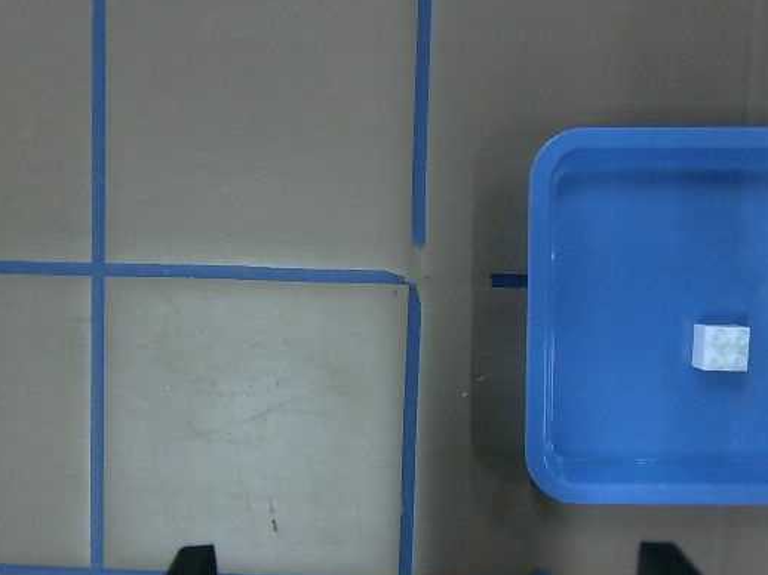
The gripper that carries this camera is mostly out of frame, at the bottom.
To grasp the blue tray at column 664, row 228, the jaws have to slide right.
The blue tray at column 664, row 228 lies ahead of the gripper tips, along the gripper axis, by 35.3 centimeters.
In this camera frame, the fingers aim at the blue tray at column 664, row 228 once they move up.
